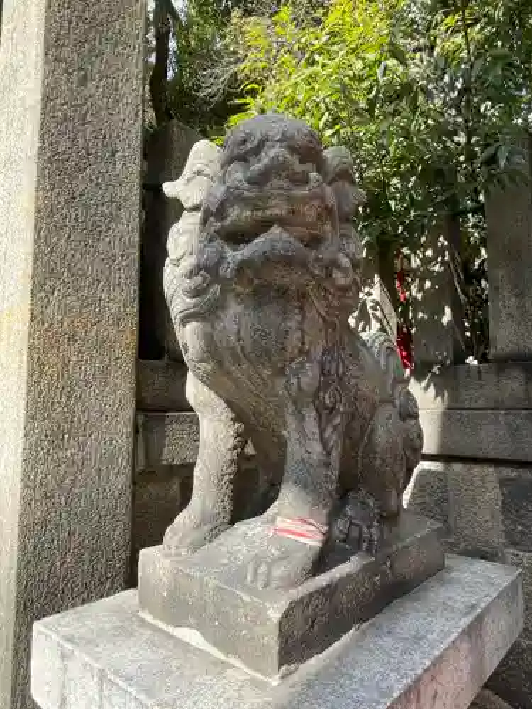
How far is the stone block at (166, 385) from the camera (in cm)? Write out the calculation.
Edge pixels: (136, 384), (185, 384)
Real span ~ 17.0 cm
Span in the image = 185 - 136 = 49 px
Focal length ~ 550 px
Depth = focal length * real span / span in the image = 550 * 17.0 / 49 = 190.8 cm
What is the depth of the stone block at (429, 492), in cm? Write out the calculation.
Edge pixels: (443, 464), (443, 530)
Real span ~ 29.1 cm
Span in the image = 530 - 464 = 66 px
Depth = focal length * real span / span in the image = 550 * 29.1 / 66 = 242.5 cm
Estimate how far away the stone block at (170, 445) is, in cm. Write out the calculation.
Edge pixels: (135, 441), (198, 441)
Real span ~ 21.5 cm
Span in the image = 198 - 135 = 63 px
Depth = focal length * real span / span in the image = 550 * 21.5 / 63 = 187.7 cm
